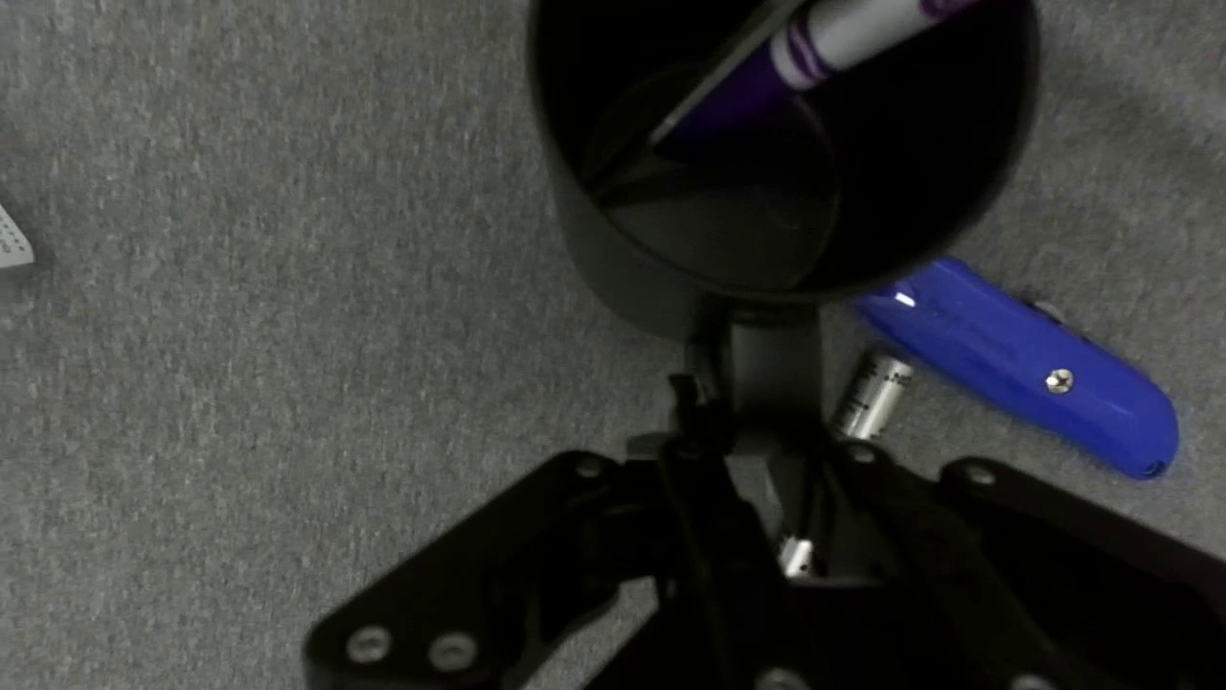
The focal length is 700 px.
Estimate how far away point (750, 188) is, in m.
0.19
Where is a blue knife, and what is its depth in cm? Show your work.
Position in the image: (1025, 370)
Endpoints: (999, 406), (1052, 318)
Size in the image = √((1052 − 999)² + (406 − 318)²) = 103 px
Physical size ≈ 3.2 cm
Depth = focal length × physical size / size in the image = 700 × 3.2 / 103 = 21.7 cm
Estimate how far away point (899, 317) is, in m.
0.22
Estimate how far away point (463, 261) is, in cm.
23.0
